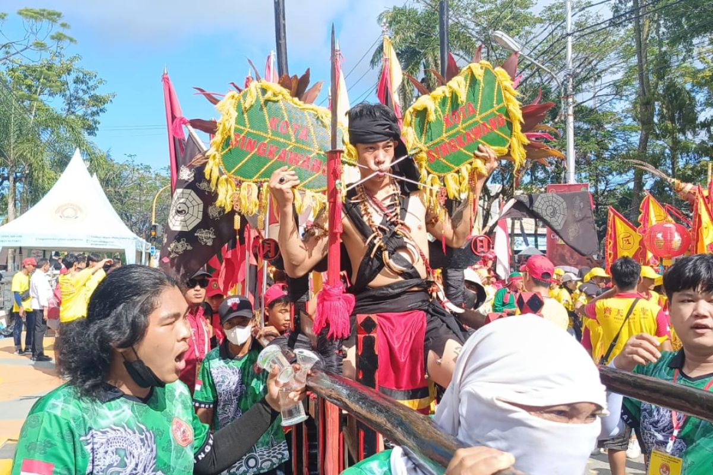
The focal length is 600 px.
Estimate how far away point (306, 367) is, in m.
2.098
